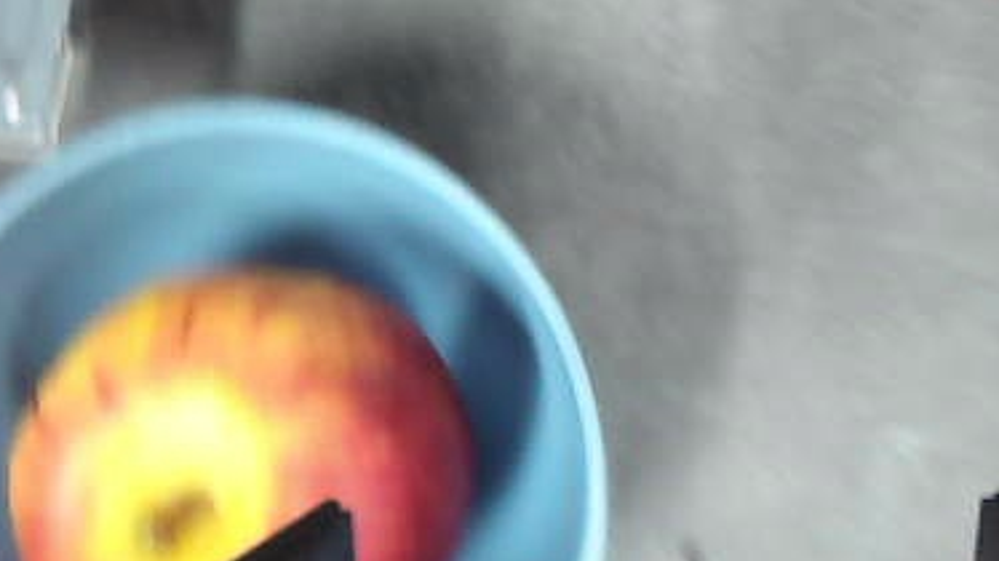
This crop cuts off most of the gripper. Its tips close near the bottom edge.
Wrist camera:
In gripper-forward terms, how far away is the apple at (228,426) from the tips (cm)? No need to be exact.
approximately 6 cm
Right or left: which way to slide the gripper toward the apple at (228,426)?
left
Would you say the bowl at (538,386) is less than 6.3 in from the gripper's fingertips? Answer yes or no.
yes
